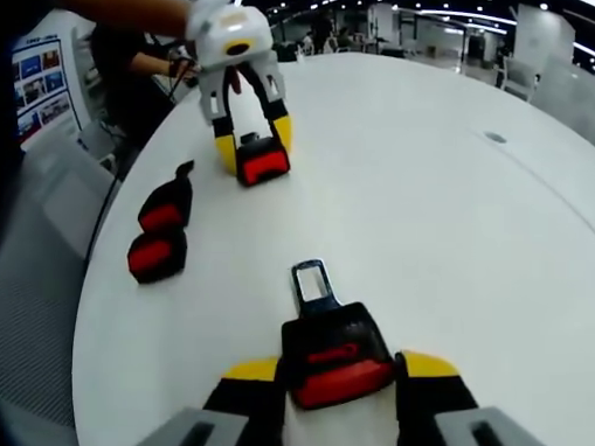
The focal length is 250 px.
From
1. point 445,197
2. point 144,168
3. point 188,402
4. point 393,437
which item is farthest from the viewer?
point 144,168

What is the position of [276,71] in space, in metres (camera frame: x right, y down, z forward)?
(-0.030, -0.175, 0.247)

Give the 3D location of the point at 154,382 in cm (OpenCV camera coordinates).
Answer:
(-10.2, 10.2, 12.0)

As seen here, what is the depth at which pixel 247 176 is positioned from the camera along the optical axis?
9.49 inches

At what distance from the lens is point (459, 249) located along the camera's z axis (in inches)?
6.07

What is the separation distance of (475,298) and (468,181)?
14.3 cm

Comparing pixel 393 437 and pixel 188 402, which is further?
pixel 188 402

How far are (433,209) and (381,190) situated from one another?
0.165ft

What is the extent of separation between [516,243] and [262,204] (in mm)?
231

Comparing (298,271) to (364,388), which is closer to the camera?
(364,388)

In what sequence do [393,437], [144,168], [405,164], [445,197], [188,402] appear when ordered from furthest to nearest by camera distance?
[144,168] > [405,164] > [445,197] > [188,402] > [393,437]

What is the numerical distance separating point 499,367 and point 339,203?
177 millimetres

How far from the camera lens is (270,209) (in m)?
0.221

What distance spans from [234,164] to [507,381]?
30.8 centimetres

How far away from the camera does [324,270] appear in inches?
6.19

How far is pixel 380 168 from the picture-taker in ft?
0.798

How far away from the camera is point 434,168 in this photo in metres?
0.233

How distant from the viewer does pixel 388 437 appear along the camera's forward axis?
81 mm

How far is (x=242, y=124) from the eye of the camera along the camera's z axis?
41.9 centimetres

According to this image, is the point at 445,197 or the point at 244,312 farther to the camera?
the point at 445,197

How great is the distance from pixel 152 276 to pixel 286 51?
1.578m

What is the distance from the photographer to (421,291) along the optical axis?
138 millimetres

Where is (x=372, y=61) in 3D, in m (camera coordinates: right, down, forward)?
(0.320, -0.785, 0.954)
